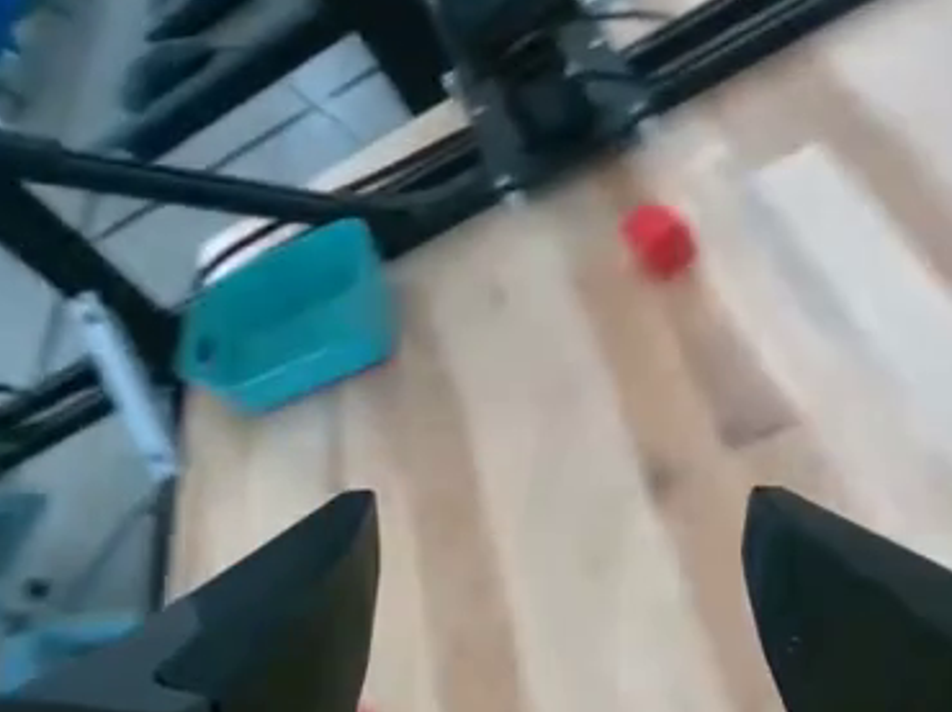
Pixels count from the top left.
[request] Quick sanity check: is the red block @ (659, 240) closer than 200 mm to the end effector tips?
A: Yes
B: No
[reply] B
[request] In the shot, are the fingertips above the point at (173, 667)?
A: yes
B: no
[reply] A
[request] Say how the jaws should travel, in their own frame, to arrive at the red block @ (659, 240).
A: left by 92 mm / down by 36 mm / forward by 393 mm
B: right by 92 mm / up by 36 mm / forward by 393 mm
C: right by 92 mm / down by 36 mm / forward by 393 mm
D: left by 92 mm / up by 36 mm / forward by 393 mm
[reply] C
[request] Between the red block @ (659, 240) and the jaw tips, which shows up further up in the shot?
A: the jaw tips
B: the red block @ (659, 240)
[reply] B
